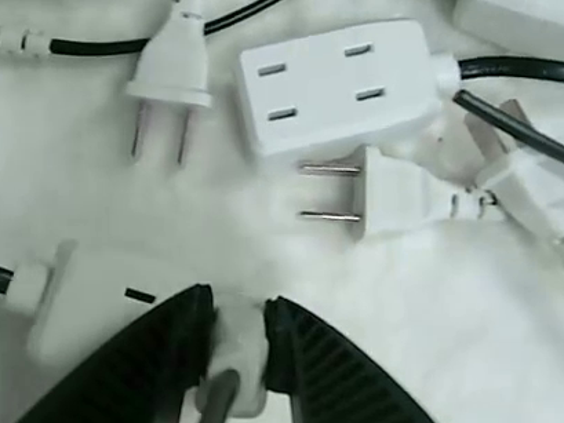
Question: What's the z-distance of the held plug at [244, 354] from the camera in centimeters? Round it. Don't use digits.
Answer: Twelve centimetres.

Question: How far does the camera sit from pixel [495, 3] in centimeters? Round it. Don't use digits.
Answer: Fifteen centimetres.

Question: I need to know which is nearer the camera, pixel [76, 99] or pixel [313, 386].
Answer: Pixel [313, 386].

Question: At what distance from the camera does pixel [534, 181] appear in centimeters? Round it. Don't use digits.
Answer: Fourteen centimetres.

